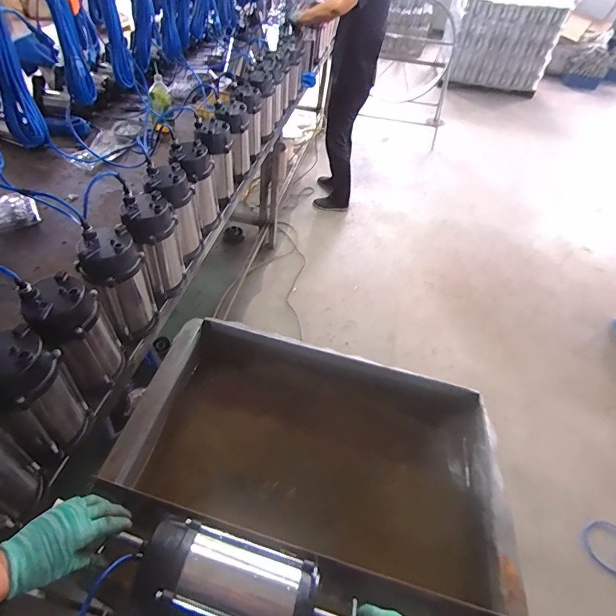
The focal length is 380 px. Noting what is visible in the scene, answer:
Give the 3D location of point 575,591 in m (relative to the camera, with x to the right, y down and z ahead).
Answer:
(0.862, 0.917, 1.377)

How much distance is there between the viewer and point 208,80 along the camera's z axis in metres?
1.817

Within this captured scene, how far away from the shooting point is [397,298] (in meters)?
2.141

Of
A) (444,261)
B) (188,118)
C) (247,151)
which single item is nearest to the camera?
(247,151)

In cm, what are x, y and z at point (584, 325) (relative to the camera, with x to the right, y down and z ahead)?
(143.5, 8.5, 216.4)

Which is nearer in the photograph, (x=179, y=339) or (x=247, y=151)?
(x=179, y=339)

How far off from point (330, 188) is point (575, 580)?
2326mm

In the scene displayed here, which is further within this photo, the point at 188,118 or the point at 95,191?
the point at 188,118

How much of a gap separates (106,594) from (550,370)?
6.662ft

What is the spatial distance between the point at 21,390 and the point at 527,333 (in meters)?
2.170

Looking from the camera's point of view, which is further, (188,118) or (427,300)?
(427,300)

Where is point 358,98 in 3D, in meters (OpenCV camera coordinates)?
(0.297, -1.273, 2.314)

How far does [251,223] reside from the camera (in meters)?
2.449

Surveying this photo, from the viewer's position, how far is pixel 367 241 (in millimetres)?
2475

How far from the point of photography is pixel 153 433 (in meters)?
0.820

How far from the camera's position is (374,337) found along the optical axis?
1.996 metres

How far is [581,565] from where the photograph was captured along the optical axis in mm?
1440

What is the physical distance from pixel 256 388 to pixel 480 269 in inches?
71.52

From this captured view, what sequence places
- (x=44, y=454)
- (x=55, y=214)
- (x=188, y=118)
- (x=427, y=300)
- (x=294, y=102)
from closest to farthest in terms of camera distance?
(x=44, y=454)
(x=55, y=214)
(x=188, y=118)
(x=294, y=102)
(x=427, y=300)

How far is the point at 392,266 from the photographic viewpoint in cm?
230.4

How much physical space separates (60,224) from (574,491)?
2.096 meters

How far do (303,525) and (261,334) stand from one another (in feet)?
1.475

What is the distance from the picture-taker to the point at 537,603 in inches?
52.59
